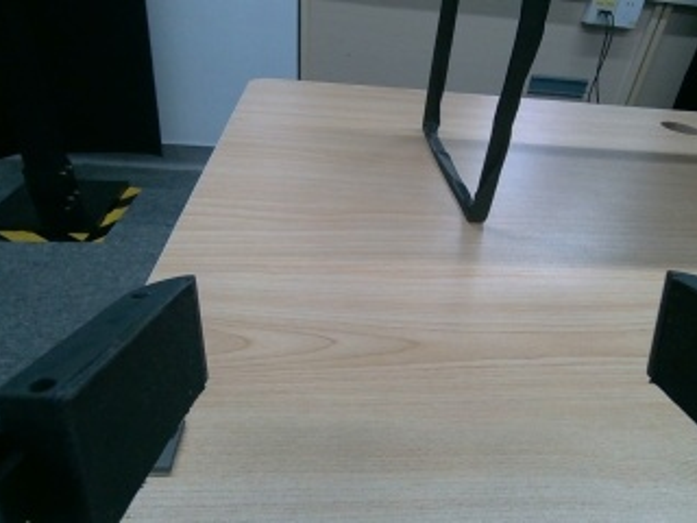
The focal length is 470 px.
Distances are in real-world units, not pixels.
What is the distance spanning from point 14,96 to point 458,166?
1301mm

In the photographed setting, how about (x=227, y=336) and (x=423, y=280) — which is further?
(x=423, y=280)

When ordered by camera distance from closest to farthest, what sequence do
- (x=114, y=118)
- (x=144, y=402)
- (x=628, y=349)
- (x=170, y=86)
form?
(x=144, y=402)
(x=628, y=349)
(x=114, y=118)
(x=170, y=86)

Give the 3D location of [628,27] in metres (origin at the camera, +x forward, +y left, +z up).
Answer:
(1.520, -0.941, 0.788)

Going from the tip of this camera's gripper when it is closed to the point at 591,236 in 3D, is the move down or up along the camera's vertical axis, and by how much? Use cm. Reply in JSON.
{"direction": "up", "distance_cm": 2.5}

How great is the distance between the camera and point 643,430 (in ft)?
0.63

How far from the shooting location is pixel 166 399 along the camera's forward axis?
0.257 feet

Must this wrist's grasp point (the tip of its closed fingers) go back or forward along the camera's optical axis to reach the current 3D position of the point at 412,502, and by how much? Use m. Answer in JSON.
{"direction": "forward", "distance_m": 0.051}

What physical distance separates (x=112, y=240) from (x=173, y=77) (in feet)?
1.95

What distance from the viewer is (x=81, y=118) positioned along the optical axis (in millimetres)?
1464

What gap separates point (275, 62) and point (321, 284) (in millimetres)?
1491

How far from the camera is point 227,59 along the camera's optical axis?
156.2 cm

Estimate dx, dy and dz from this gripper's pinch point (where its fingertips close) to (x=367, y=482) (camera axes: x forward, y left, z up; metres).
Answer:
(0.056, 0.010, -0.072)

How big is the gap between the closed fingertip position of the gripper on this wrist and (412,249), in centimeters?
19.1

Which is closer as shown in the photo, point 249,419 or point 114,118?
point 249,419

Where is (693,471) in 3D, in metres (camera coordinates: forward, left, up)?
(0.177, -0.136, -0.083)

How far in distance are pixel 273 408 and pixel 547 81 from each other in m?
1.79

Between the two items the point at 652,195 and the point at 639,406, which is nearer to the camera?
the point at 639,406

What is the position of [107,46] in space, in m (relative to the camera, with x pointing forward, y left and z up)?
(1.336, 0.665, 0.596)

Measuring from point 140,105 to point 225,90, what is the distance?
292 mm

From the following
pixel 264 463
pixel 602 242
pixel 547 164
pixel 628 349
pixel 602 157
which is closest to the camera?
pixel 264 463

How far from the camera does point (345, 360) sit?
21.6 cm

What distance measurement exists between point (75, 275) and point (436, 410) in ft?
4.21

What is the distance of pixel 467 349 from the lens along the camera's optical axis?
228 mm

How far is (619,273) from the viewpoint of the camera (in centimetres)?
29.6

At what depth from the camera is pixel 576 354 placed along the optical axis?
0.23 m

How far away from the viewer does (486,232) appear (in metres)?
0.33
